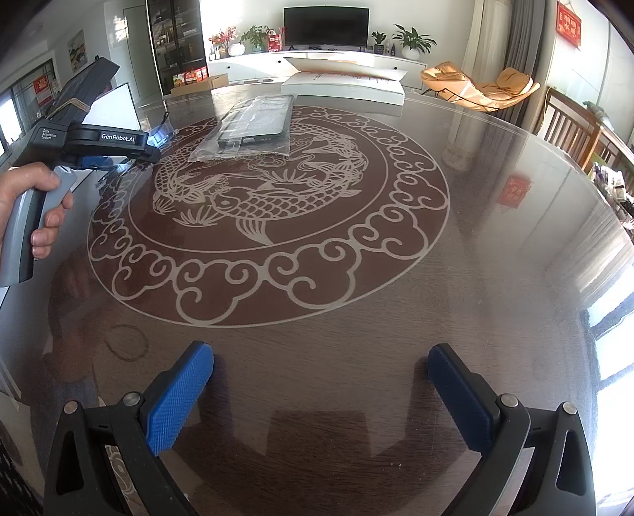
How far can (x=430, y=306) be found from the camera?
0.423 ft

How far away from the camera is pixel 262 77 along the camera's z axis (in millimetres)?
2316

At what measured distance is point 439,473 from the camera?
0.073 metres

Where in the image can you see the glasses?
(161, 132)

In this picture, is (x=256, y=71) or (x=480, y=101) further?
(x=256, y=71)

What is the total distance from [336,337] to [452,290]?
0.246 ft

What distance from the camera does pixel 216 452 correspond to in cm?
8.2

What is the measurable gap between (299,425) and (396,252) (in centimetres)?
11.2

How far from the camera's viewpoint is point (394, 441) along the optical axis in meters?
0.086

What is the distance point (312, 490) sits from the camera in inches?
2.88

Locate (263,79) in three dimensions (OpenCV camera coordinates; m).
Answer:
(-0.602, -2.025, 2.327)

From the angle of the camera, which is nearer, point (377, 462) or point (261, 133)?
point (377, 462)

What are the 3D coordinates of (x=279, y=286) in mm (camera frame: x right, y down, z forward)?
(-20, 15, 138)

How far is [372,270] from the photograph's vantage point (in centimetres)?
14.4

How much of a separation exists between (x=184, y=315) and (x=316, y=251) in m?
0.086

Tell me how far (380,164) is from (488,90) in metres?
2.141

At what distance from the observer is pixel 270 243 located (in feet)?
0.517

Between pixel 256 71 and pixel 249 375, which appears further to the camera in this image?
pixel 256 71
